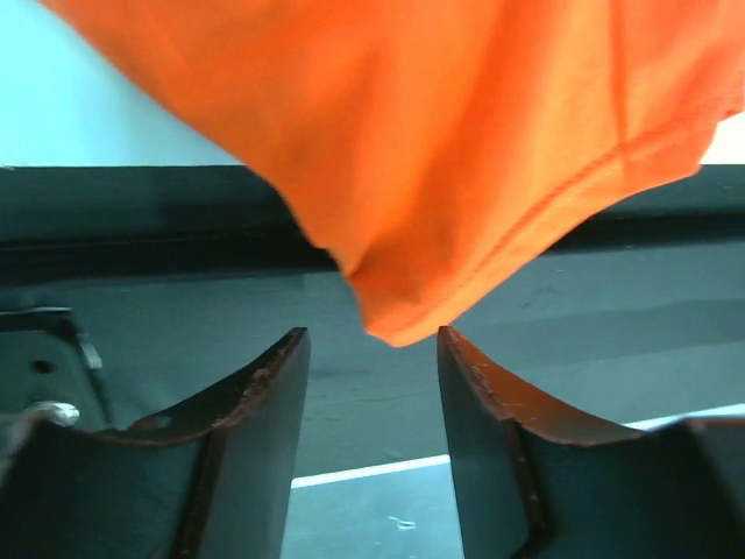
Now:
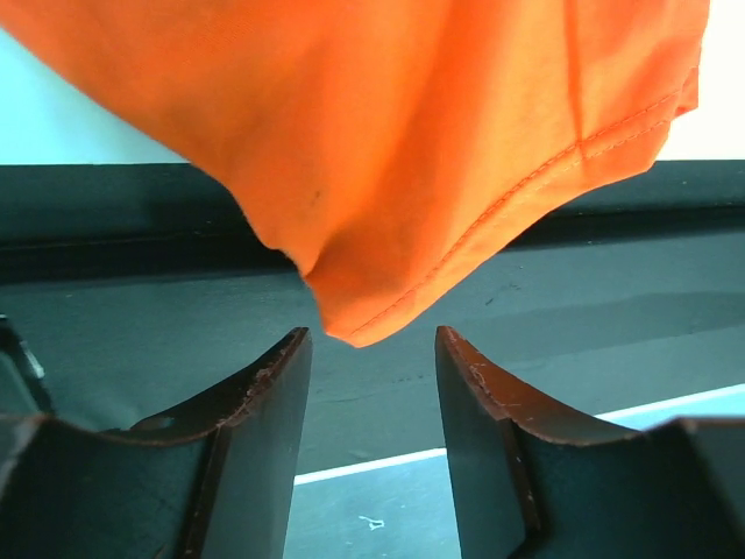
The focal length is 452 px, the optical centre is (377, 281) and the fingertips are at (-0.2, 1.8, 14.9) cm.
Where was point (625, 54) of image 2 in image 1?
[673, 57]
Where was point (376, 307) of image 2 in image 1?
[416, 308]
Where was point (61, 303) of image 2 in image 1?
[119, 298]
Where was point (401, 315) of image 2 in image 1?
[440, 316]
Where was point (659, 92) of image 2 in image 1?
[706, 95]
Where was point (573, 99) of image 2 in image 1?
[618, 102]
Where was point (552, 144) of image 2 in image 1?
[594, 148]
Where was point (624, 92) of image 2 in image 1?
[670, 95]
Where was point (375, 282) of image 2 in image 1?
[415, 283]
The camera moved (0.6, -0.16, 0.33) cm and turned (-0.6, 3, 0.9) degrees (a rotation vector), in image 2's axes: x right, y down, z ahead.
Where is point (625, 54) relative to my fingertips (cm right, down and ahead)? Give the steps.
Match in image 1: (673, 57)
Lens distortion: small, but there's too little parallax to triangulate reliably
Estimated depth ~ 12.9 cm
Right of the camera ~ 7.2 cm
Down from the camera ~ -6.6 cm
From the fingertips = (right, down, depth) - fingertips = (7.2, -6.6, 12.9) - (-0.2, 1.8, 14.9) = (7.4, -8.4, -2.0) cm
Between the fingers? no
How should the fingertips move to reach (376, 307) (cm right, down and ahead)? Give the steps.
Match in image 1: (416, 308)
Lens distortion: small
Without the rotation = (416, 308) rotated by (0.6, -3, -0.9) degrees = (393, 303)
Disparity in x = 393 - 376 = 17 px
Pixels from centre = 393 - 377 = 16 px
Depth = (focal length * move right - pixels from centre * move ahead) / disparity = (452 * 0.6 - 16 * 0.33) / 17 = (271.2 - 5.28) / 17 = 265.92 / 17 = 15.6 cm
Right of the camera = (x - centre x) * depth / focal length = (376 - 377) * 15.6 / 452 = 0.0 cm
Down from the camera = (y - centre y) * depth / focal length = (307 - 281) * 15.6 / 452 = 0.9 cm
From the fingertips = (right, down, depth) - fingertips = (0.0, 0.9, 15.6) - (-0.2, 1.8, 14.9) = (0.2, -0.9, 0.7) cm
Between the fingers? maybe
